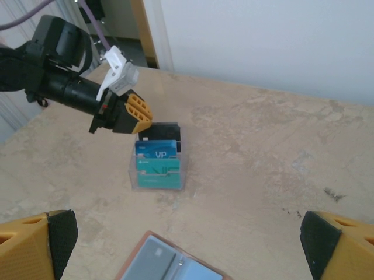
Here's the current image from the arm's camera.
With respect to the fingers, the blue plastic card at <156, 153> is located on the left.
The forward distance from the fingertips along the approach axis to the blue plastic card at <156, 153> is 13 inches.
